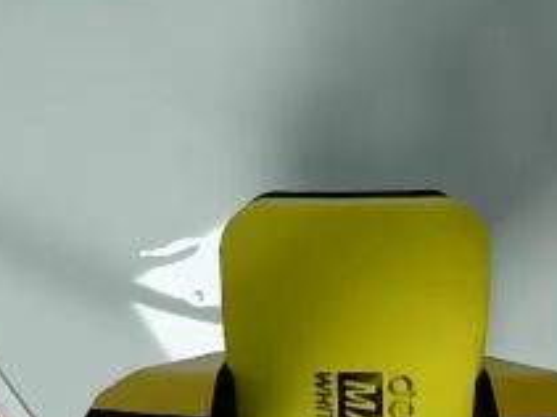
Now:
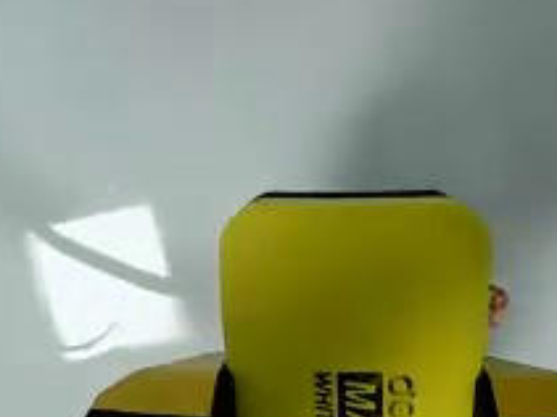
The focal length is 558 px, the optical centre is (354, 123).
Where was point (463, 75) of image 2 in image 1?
out of view
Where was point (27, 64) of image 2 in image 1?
out of view
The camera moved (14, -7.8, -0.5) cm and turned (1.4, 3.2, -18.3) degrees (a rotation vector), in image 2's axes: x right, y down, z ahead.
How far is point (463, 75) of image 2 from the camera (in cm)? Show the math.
Match in image 1: out of view, so can't triangulate
Depth by eye ~ 18.3 cm
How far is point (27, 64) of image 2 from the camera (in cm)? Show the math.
Match in image 1: out of view, so can't triangulate
Depth by eye ~ 17.1 cm
